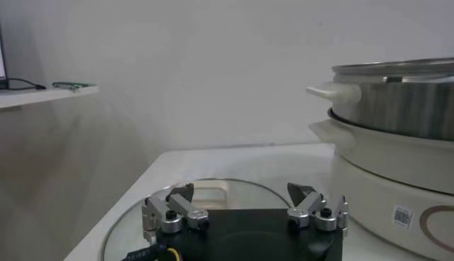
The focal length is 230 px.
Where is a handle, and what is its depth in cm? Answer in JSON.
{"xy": [342, 93], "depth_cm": 28.3}
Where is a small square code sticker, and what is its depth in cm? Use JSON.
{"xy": [402, 214], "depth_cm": 25.4}
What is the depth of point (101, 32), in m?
0.626
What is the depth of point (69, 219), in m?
0.802
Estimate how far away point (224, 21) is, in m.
0.602
